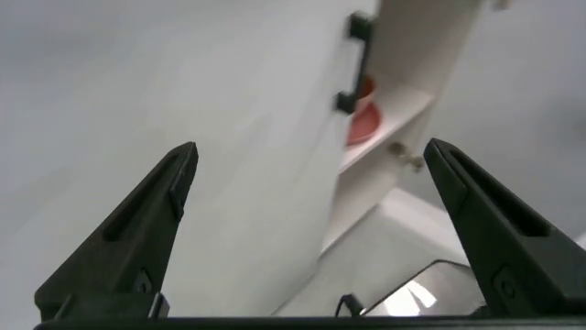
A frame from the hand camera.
### which is nearer, the surface at (272,93) or the surface at (2,101)
surface at (2,101)

### What is the direct line distance between the surface at (272,93) and the surface at (452,60)? Use cm.
56.2

### Pick the nearer of the surface at (383,61) and the surface at (291,126).
surface at (291,126)

### Between the surface at (570,46) and the surface at (452,60), which is nearer the lens?
surface at (570,46)

### depth from camera for the surface at (8,55)
Use cm.
9.4

